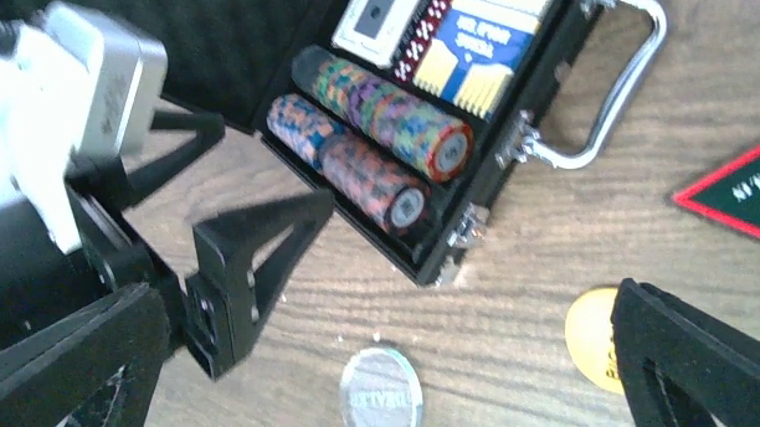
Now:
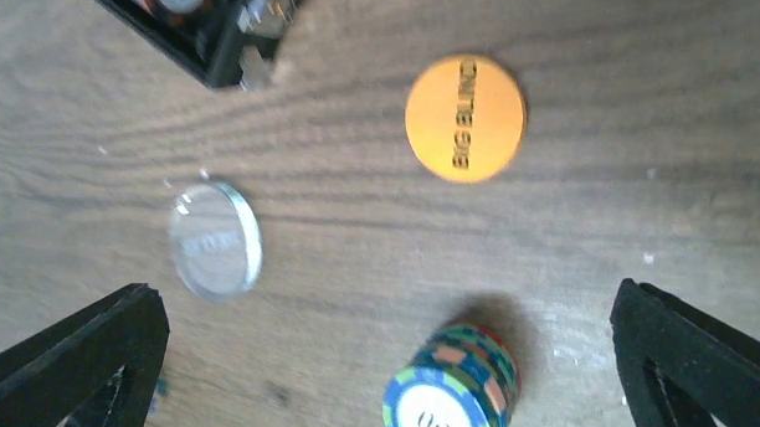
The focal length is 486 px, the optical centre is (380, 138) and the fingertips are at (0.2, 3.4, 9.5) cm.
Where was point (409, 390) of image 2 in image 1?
out of view
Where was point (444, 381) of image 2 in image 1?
out of view
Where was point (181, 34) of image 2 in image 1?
[404, 245]
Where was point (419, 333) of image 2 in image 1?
out of view
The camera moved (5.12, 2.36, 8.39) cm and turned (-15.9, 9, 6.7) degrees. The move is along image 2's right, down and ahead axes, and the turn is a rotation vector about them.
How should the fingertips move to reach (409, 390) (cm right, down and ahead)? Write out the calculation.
In image 1: out of view, so can't triangulate
Depth by eye ≈ 16.6 cm
Right of the camera = (x − centre x) × depth ÷ focal length = (409 − 380) × 16.6 ÷ 486 = 1.0 cm
Down from the camera = (y − centre y) × depth ÷ focal length = (390 − 138) × 16.6 ÷ 486 = 8.6 cm
From the fingertips = (right, down, depth) − fingertips = (1.0, 8.6, 16.6) − (0.2, 3.4, 9.5) = (0.8, 5.2, 7.1) cm
Would the fingertips close on that exact spot? no
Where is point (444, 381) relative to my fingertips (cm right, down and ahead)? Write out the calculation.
In image 1: out of view, so can't triangulate
Depth by eye ≈ 15.9 cm
Right of the camera = (x − centre x) × depth ÷ focal length = (444 − 380) × 15.9 ÷ 486 = 2.1 cm
Down from the camera = (y − centre y) × depth ÷ focal length = (381 − 138) × 15.9 ÷ 486 = 8.0 cm
From the fingertips = (right, down, depth) − fingertips = (2.1, 8.0, 15.9) − (0.2, 3.4, 9.5) = (1.9, 4.6, 6.4) cm
Would the fingertips close on that exact spot? no
